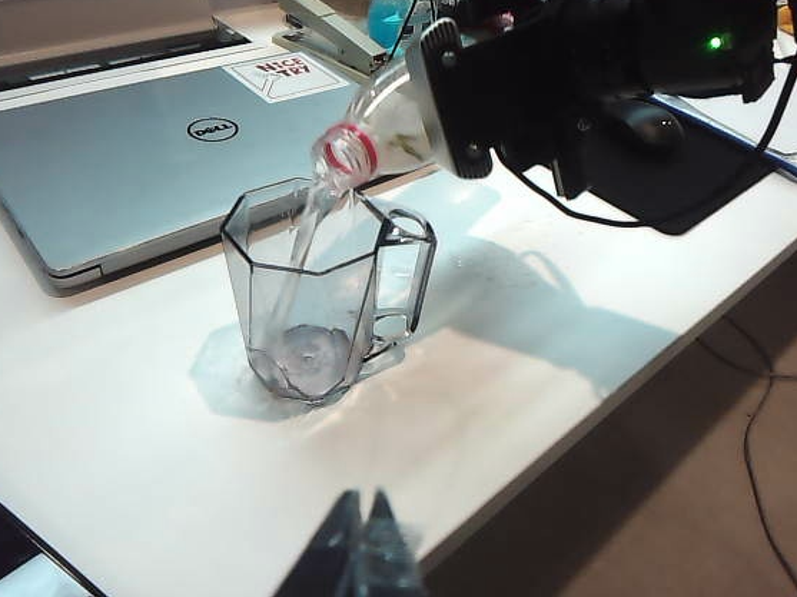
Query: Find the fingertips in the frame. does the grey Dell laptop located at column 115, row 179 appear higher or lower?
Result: higher
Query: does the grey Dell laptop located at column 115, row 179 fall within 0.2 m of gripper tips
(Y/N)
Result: N
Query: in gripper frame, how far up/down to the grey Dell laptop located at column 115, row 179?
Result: 0.099 m down
